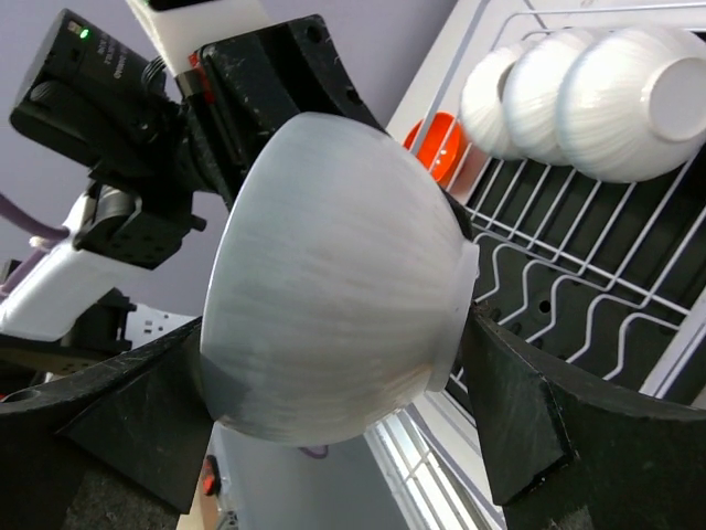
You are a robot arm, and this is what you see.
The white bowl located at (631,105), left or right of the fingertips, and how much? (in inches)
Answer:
7.5 in to the right
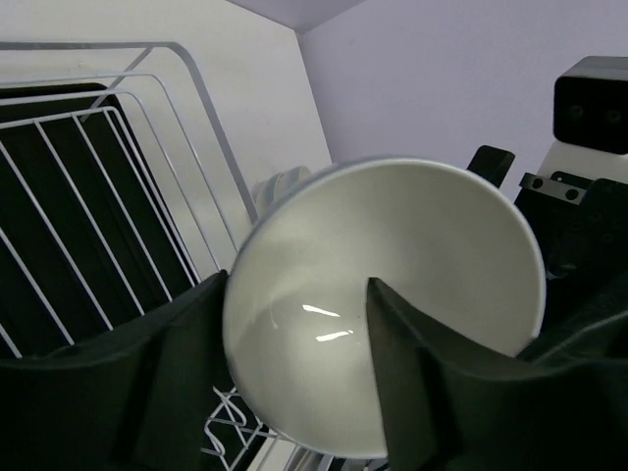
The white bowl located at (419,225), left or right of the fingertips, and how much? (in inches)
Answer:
1.8 in to the right
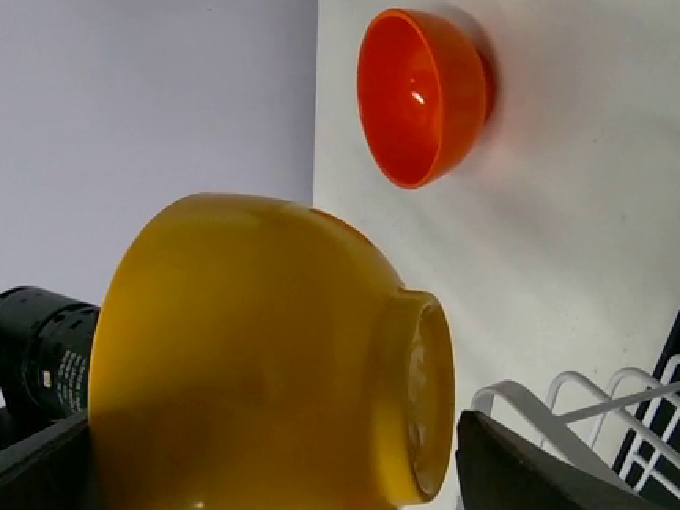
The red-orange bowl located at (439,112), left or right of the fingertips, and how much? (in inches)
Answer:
3.0 in to the right
